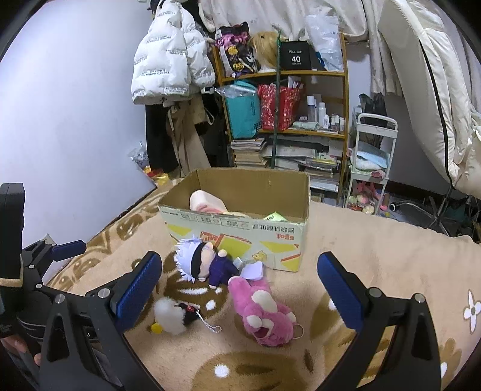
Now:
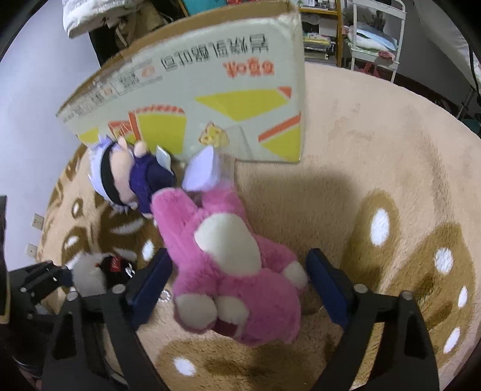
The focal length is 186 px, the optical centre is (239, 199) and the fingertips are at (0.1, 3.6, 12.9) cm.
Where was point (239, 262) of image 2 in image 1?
[269, 308]
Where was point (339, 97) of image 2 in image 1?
[325, 234]
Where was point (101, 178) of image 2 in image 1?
[191, 260]
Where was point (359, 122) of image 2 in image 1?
[333, 249]
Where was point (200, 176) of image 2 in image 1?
[254, 273]
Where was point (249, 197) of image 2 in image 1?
[271, 285]
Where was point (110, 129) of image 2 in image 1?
[201, 234]
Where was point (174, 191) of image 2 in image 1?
[241, 278]
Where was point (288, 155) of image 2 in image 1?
[292, 268]
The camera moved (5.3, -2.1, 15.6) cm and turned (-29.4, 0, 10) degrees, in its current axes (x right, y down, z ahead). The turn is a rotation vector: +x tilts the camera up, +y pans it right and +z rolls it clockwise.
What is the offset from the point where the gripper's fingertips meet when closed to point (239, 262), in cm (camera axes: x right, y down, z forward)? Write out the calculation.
Match in image 1: (269, 308)
Lens distortion: too large to triangulate
Estimated depth ≈ 9.2 cm
Right of the camera ≈ 0.0 cm
Down from the camera ≈ 3.3 cm
From the fingertips = (right, down, depth) − fingertips = (0.0, 3.3, 9.2) − (0.1, 3.6, 12.9) = (-0.1, -0.3, -3.7) cm
Would the fingertips close on that exact spot? maybe
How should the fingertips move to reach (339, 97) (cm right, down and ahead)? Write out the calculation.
Match in image 1: (325, 234)
Lens distortion: too large to triangulate
Estimated depth ≈ 16.6 cm
Right of the camera ≈ 11.4 cm
Down from the camera ≈ -11.7 cm
From the fingertips = (right, down, depth) − fingertips = (11.4, -11.7, 16.6) − (0.1, 3.6, 12.9) = (11.3, -15.3, 3.7) cm
Would the fingertips close on that exact spot? no
